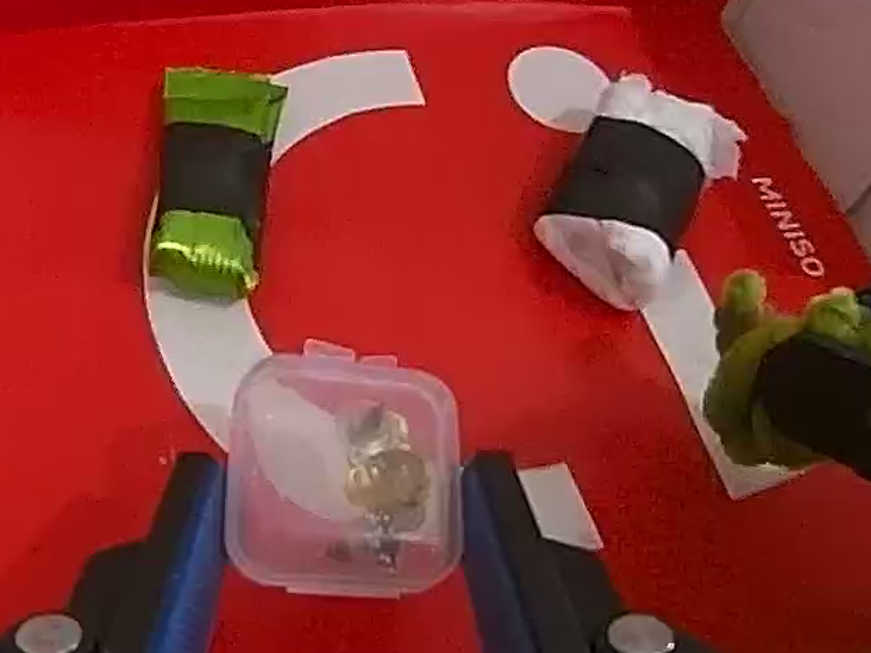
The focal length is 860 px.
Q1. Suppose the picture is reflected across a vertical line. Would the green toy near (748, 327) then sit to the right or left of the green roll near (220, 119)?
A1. left

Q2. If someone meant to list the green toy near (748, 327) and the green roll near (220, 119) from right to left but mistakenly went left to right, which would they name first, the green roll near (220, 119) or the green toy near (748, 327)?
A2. the green roll

